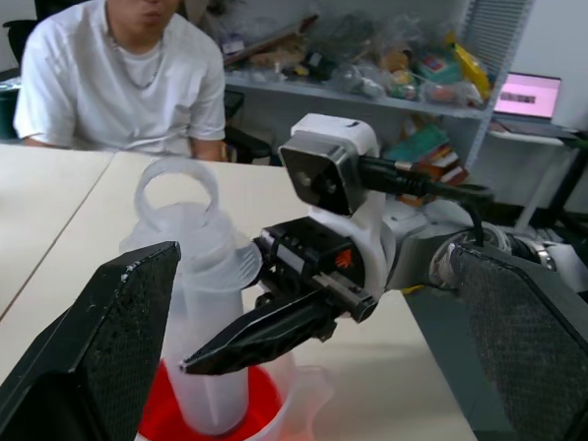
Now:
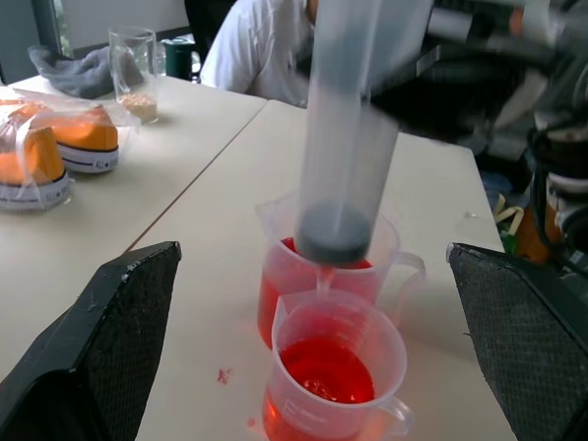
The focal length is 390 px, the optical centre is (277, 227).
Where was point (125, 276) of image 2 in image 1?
on the gripper
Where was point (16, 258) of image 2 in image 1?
out of view
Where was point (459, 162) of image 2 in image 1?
hidden
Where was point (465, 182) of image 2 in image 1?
hidden
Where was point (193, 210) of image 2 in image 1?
[25, 332]
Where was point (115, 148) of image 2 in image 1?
out of view
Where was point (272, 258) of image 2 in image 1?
hidden
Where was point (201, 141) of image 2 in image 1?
[30, 224]
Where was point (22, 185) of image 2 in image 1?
out of view
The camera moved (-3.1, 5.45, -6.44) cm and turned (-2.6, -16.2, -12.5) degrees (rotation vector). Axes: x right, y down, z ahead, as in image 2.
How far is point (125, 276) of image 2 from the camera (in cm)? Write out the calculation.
Same point in image 1: it moves with the camera, so can't triangulate
Depth by eye ≈ 7.3 cm
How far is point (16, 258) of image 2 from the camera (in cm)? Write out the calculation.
Same point in image 1: out of view, so can't triangulate
Depth by eye ≈ 33.7 cm
